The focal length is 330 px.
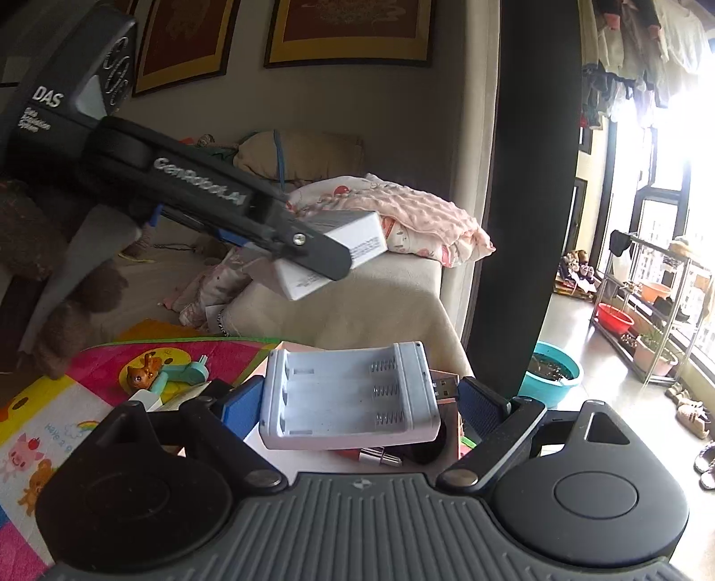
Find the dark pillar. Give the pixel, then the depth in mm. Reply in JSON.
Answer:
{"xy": [536, 178], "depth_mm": 792}

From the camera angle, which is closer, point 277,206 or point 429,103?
point 277,206

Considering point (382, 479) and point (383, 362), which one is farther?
point (383, 362)

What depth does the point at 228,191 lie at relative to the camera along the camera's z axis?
11.5cm

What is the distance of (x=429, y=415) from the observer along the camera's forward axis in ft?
0.38

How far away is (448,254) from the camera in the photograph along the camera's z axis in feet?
1.78

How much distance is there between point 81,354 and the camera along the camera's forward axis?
37.2 cm

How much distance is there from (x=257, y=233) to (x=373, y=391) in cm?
7.8

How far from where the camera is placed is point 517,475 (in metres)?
0.05

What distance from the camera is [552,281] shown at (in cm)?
91.3

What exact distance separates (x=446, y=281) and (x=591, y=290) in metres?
2.75

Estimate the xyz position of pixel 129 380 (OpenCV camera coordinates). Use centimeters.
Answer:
(-27.0, 9.2, 31.1)

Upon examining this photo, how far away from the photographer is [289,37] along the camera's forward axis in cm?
106.3

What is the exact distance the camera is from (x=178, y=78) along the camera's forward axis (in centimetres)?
120.8

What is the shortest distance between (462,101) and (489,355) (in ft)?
2.53

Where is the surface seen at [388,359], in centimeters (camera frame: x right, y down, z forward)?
(1.1, 2.5, 14.2)

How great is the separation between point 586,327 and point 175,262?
257.5cm

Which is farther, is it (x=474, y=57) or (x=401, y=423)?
(x=474, y=57)
